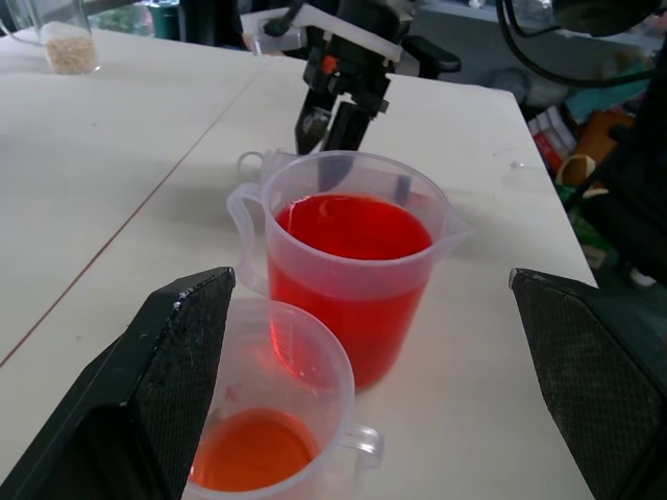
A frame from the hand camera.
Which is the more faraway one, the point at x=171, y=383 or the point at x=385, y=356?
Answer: the point at x=385, y=356
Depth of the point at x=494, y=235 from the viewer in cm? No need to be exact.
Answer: 35 cm
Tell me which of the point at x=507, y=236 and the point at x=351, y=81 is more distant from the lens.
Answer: the point at x=507, y=236
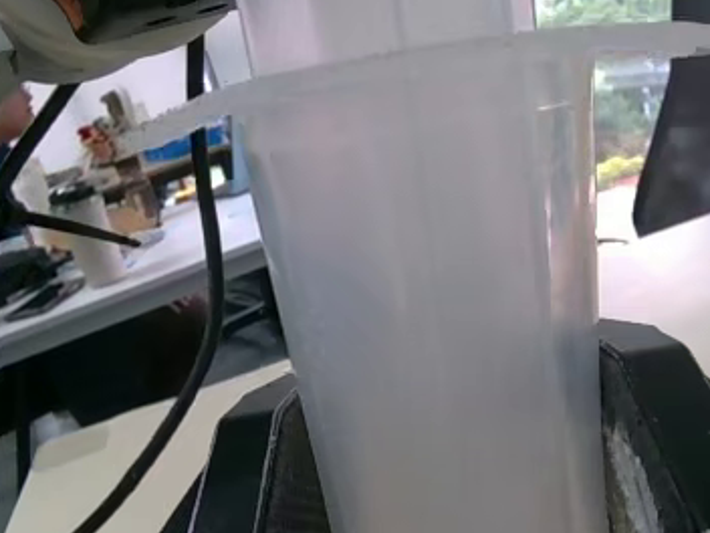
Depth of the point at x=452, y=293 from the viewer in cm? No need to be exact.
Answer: 7 cm
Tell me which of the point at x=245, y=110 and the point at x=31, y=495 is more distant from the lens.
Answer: the point at x=31, y=495
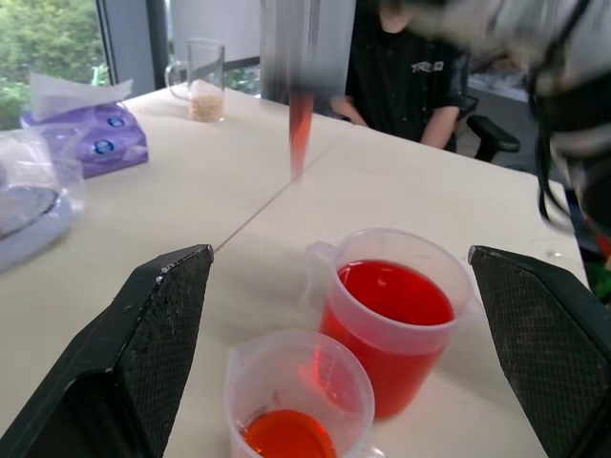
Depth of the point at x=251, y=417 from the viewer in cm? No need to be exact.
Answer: 22 cm
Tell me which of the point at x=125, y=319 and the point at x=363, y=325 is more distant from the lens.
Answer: the point at x=363, y=325
